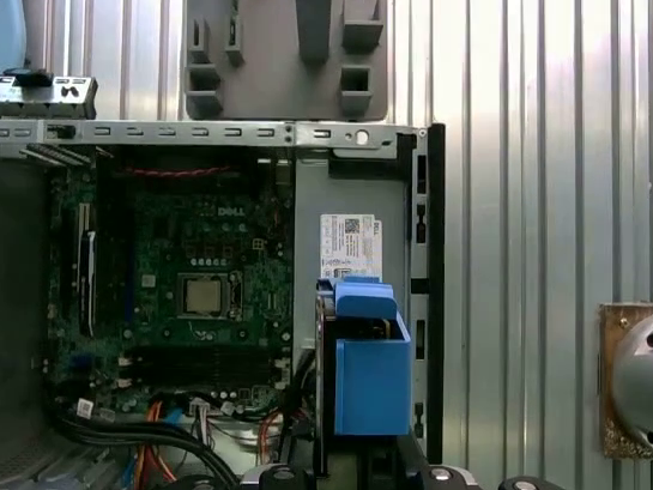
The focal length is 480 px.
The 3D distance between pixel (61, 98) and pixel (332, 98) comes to 24.9 cm.
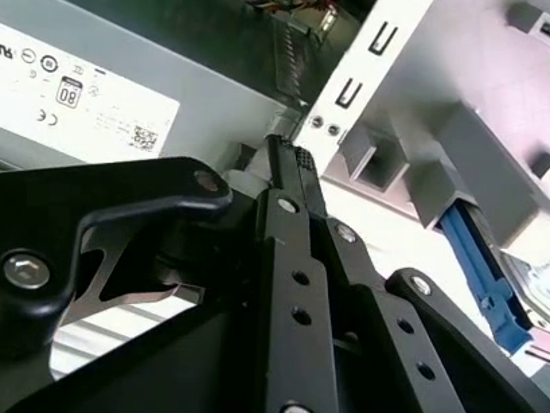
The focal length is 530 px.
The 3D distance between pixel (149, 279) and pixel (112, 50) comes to 12.4 cm.
